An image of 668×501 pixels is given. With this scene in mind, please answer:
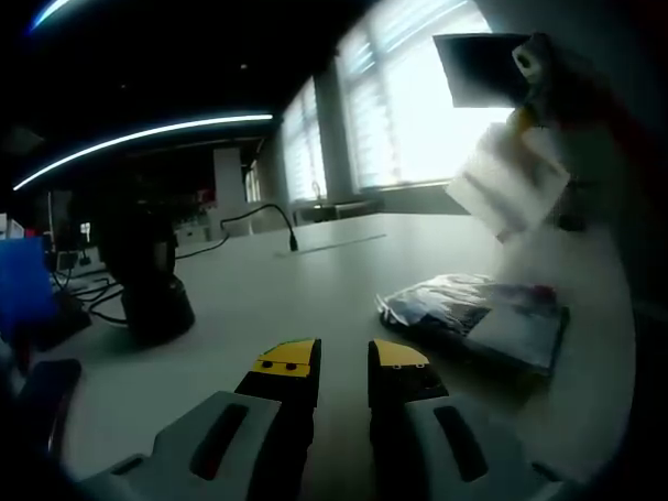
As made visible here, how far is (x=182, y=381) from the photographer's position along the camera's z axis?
0.142 meters

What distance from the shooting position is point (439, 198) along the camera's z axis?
151.1cm

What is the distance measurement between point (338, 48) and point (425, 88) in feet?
4.984

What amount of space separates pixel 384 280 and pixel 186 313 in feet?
0.897

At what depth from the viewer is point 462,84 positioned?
628 mm

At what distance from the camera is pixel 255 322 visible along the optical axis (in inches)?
10.12

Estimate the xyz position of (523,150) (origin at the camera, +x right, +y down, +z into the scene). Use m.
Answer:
(0.266, -0.138, 0.223)

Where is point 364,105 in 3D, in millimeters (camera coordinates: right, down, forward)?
(300, -1420, 1955)

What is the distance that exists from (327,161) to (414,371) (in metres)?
2.941

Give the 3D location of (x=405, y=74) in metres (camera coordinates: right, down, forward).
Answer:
(0.572, -1.406, 1.411)

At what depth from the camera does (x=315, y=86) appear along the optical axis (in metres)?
2.619

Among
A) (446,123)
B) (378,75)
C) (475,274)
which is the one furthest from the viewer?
(378,75)

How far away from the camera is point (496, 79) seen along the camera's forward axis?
541 mm

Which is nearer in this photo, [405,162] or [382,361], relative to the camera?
[382,361]

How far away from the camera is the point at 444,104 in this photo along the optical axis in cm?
123.8

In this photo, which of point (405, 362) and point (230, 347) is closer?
point (405, 362)

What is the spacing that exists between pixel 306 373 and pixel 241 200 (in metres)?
5.456

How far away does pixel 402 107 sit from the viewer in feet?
5.175

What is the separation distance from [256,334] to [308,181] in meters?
3.534

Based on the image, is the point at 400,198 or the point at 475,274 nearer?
the point at 475,274

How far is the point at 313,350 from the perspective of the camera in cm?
10.3

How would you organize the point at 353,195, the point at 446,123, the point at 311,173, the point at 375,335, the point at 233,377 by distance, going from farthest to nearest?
1. the point at 311,173
2. the point at 353,195
3. the point at 446,123
4. the point at 375,335
5. the point at 233,377

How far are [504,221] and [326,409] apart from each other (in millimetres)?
317
